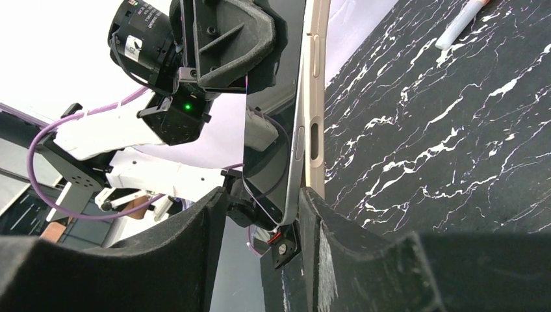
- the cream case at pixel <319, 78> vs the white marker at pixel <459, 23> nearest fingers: The cream case.
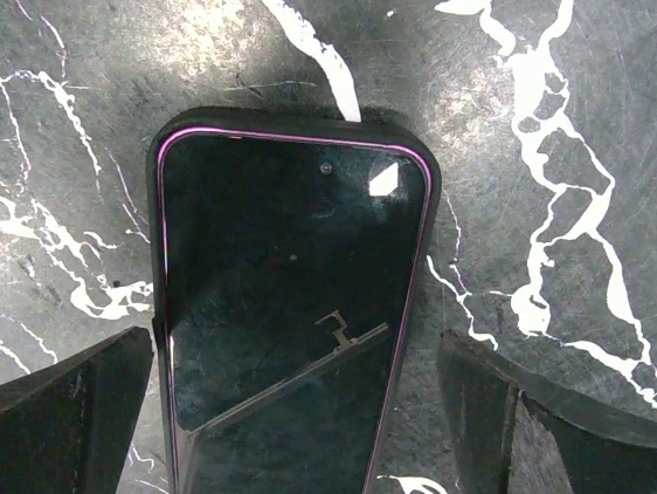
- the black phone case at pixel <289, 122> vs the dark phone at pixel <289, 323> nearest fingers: The dark phone.
